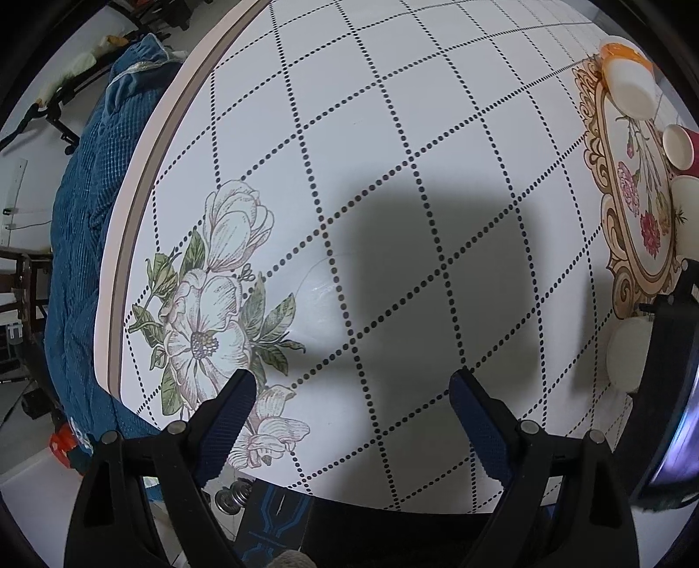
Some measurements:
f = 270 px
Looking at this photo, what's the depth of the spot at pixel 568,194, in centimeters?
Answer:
14.8 cm
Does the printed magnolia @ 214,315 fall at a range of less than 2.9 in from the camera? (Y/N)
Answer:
N
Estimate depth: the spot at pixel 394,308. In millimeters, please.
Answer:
161 mm
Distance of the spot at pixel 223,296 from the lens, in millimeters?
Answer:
166 mm
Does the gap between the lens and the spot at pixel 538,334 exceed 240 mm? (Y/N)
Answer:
N
